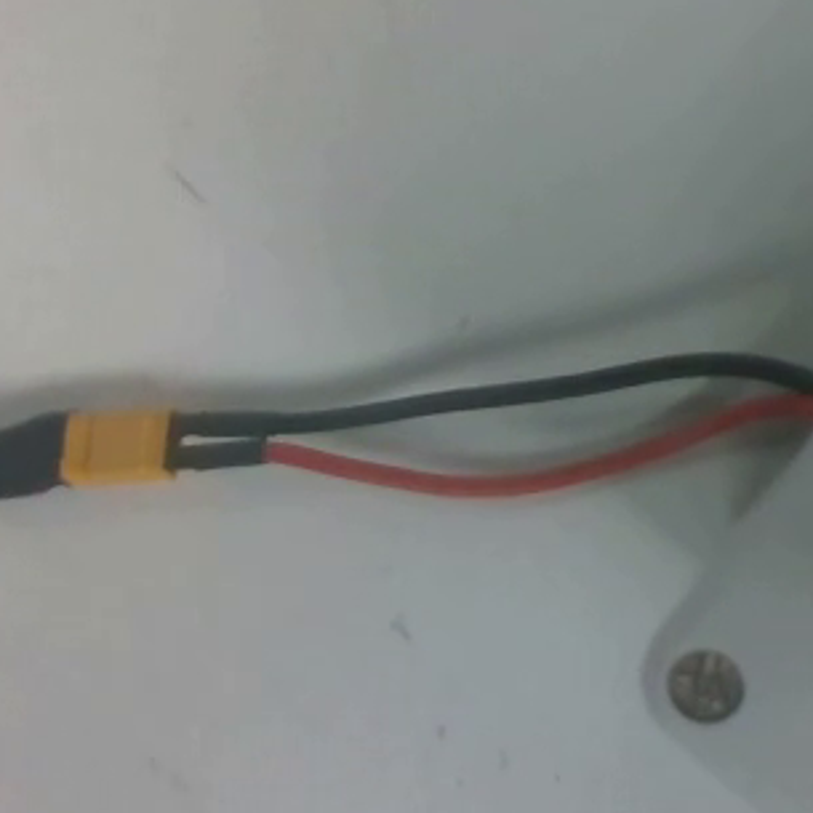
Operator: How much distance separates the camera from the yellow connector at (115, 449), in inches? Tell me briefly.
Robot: Looking through the camera, the yellow connector at (115, 449) is about 9.2 in away.
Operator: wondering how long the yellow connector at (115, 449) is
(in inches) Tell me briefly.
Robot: Measured along its longest side, the yellow connector at (115, 449) is about 0.6 in.
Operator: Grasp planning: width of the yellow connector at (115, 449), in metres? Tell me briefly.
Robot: Width-wise, the yellow connector at (115, 449) comes in at 0.011 m.
